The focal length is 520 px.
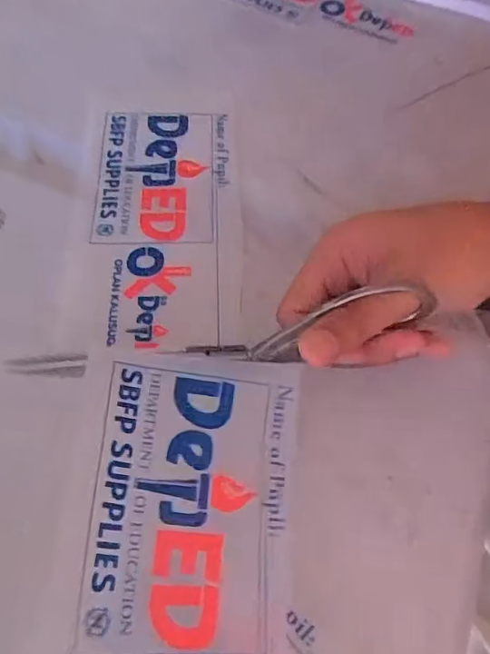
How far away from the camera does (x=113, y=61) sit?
0.455 meters

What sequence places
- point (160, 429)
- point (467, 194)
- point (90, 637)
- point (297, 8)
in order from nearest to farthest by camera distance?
point (90, 637) < point (160, 429) < point (467, 194) < point (297, 8)

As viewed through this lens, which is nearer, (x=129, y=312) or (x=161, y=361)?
(x=161, y=361)

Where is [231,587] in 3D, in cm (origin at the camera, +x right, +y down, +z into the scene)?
(-0.6, 12.4, 24.6)

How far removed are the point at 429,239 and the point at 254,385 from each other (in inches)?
4.74

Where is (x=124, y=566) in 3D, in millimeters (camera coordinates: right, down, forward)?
(-54, 107, 232)

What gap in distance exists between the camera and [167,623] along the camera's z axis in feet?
0.752

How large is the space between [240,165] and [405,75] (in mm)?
181

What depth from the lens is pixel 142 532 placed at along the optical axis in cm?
24.2

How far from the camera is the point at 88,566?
223mm

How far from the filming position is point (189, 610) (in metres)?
0.234

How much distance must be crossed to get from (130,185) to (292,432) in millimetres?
220

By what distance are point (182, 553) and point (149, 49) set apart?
0.427 m

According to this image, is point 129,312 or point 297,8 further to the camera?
point 297,8

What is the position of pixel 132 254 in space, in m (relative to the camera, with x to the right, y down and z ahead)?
(-0.077, -0.049, 0.353)

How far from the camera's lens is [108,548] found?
0.231 m

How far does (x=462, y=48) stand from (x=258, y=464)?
16.89 inches

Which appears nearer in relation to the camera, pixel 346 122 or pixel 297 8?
pixel 346 122

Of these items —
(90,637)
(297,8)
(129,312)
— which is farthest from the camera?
(297,8)

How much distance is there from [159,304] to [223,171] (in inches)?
4.90

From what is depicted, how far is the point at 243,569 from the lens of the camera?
0.251 meters

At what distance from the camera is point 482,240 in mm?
268

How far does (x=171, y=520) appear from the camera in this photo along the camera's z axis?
25.0 centimetres
